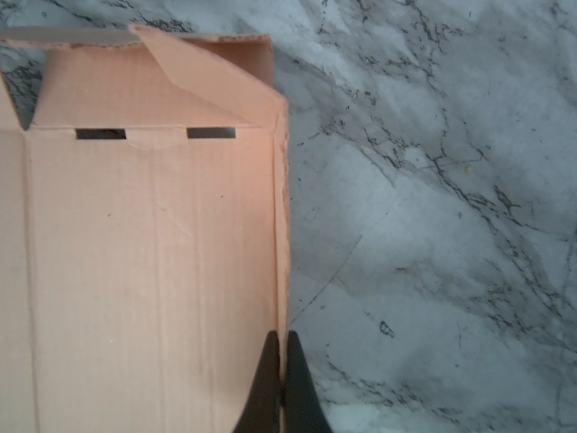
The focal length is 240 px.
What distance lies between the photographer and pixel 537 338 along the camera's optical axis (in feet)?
0.427

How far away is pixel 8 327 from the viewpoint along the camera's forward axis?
0.334 feet

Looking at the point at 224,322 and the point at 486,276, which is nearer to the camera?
the point at 224,322

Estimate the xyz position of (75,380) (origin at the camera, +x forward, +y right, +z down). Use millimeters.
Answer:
(103, -90, 65)

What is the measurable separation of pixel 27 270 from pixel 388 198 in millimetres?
168

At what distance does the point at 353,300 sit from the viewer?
0.403 feet

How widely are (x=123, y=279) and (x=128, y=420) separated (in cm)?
5.5

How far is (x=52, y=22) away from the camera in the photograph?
11.8cm

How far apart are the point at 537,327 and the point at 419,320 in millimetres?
64

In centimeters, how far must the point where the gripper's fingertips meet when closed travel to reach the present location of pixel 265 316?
1.6

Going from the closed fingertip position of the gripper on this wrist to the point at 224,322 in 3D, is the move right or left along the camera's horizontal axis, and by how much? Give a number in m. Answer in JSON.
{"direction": "left", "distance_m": 0.025}

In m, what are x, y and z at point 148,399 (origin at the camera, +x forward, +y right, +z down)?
(0.104, -0.059, 0.072)

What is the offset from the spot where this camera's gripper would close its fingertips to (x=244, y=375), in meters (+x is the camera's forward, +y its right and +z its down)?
(0.011, -0.017, 0.017)

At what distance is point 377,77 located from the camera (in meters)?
0.131

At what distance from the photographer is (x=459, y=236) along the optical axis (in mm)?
130

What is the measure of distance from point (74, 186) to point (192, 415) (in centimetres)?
10.7

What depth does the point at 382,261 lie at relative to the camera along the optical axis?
125 mm

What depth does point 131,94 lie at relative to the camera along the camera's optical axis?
107 millimetres

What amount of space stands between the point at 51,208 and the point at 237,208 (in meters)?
0.081

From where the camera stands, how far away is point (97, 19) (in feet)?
0.392

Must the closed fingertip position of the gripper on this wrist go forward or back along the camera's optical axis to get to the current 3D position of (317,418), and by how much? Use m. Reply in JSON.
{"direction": "back", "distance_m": 0.037}

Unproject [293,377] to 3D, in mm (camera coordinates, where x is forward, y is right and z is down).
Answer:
(71, 1, 43)

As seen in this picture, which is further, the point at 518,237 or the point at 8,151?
the point at 518,237

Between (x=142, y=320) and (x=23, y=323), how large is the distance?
0.163ft
